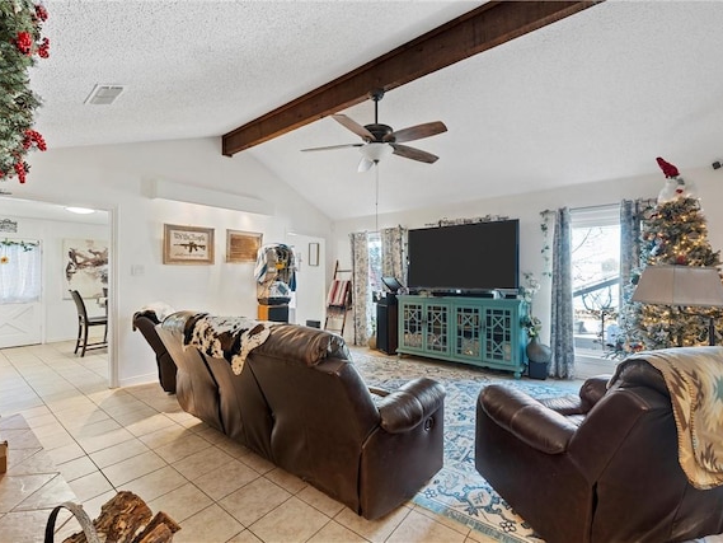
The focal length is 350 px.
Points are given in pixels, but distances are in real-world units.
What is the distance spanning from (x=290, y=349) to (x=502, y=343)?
353cm

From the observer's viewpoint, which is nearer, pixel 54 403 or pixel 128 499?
pixel 128 499

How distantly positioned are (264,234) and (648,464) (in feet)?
17.1

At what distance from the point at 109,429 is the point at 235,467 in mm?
1372

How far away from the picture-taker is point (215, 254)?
16.4 feet

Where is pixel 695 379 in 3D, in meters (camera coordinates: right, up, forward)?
(1.12, -0.36, 1.15)

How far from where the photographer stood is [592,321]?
14.5 ft

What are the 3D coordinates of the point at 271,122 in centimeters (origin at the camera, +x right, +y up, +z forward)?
(-107, 177, 423)

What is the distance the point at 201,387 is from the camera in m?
2.68

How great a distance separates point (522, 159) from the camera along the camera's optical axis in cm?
412

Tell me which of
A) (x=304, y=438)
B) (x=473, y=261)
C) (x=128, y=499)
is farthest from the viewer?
(x=473, y=261)

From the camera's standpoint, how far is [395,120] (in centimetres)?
392

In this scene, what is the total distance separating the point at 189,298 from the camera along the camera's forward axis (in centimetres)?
472

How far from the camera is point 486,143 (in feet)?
13.1

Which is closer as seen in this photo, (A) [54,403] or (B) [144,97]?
(B) [144,97]

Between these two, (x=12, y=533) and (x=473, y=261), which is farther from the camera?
(x=473, y=261)

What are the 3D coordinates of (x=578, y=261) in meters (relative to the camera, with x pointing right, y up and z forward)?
(2.79, 0.13, 4.47)

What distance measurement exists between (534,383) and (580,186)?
2.47 meters

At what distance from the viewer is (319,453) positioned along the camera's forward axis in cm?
185

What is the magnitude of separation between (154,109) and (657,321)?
16.0 feet

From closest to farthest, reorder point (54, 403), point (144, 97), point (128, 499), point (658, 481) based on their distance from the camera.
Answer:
point (128, 499)
point (658, 481)
point (144, 97)
point (54, 403)

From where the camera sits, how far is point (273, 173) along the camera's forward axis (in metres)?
5.77

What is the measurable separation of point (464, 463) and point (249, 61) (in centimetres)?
319
